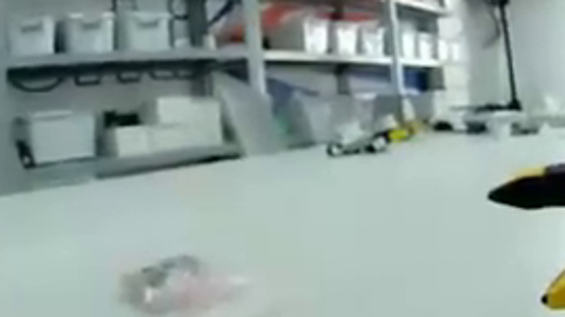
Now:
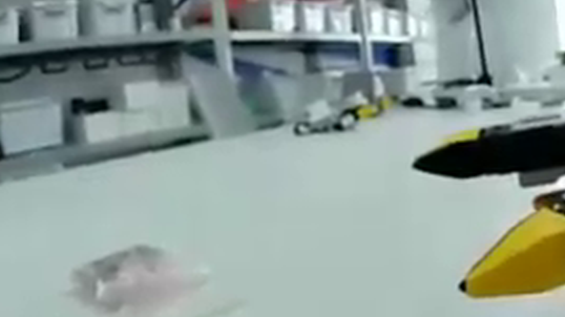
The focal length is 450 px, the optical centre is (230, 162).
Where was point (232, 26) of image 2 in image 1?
[265, 45]
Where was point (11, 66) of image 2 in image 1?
[45, 76]
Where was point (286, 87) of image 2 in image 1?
[317, 107]
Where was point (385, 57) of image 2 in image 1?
[415, 81]
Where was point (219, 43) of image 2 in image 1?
[252, 61]
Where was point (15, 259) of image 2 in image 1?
[56, 264]
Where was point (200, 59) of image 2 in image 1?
[233, 77]
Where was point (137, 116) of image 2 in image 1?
[169, 131]
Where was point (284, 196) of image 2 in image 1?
[320, 214]
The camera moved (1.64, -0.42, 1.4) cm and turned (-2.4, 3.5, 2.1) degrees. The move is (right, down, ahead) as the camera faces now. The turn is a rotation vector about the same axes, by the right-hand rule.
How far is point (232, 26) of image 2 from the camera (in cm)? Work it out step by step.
Same point in image 1: (265, 45)
Lens distortion: small
Without the rotation = (265, 45) rotated by (2.4, -3.5, -2.1) degrees = (233, 24)
Shift in y = 24 - 26 = -2 px, too small to triangulate
Depth by eye: about 335.6 cm
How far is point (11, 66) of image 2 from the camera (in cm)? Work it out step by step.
Same point in image 1: (45, 76)
Lens distortion: too large to triangulate
Depth by eye: about 264.0 cm
